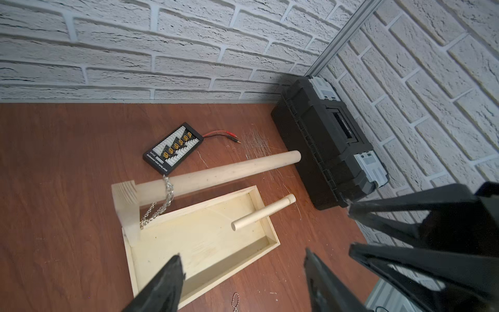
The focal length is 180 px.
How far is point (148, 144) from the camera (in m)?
0.427
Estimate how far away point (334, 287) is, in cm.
6.8
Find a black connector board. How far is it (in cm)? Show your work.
Pixel: (170, 151)
Endpoints: (153, 167), (193, 128)
Size in the image = √((193 - 153)² + (167 - 128)²) = 56 px
Real size ≈ 14.1 cm
Depth = focal length × real size / size in the image = 180 × 14.1 / 56 = 45.3 cm
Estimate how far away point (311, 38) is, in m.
0.591
